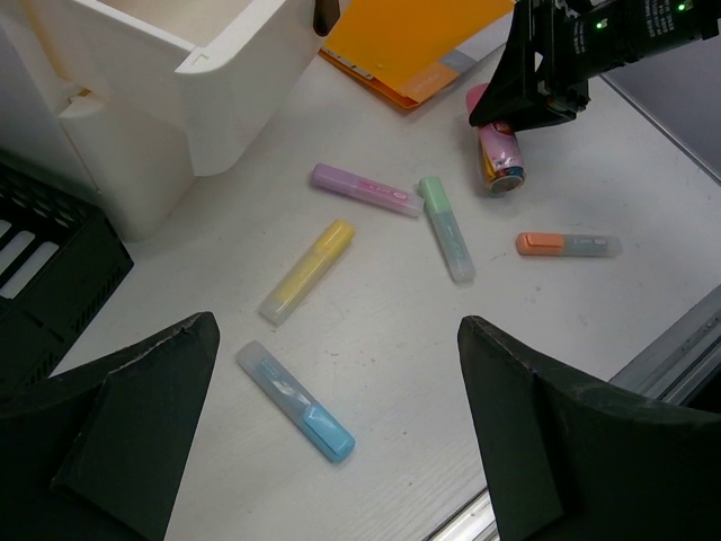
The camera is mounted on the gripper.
How long is the blue highlighter located at (291, 397) physically? Answer in meters. Leave out the unit. -> 0.119
The blue highlighter located at (291, 397) — how wide is it in reality? Answer in meters. Leave out the unit. -> 0.024
Distance of the drawer located at (208, 67) from the lens? Answer in meters. Leave out the unit. -> 0.204
For this image, determine the depth of the blue highlighter located at (291, 397). Answer in meters. Leave out the unit. -> 0.350
